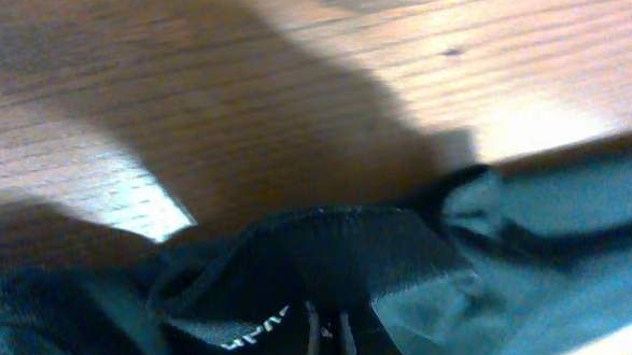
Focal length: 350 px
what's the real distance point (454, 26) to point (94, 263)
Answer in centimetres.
Just about 14 centimetres.
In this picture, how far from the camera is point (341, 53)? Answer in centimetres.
Somewhere near 11 centimetres.
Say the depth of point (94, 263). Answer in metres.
0.11 metres.
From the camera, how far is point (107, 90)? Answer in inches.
Roughly 4 inches.
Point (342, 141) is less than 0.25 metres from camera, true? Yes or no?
yes
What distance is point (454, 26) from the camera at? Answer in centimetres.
Roughly 12 centimetres.
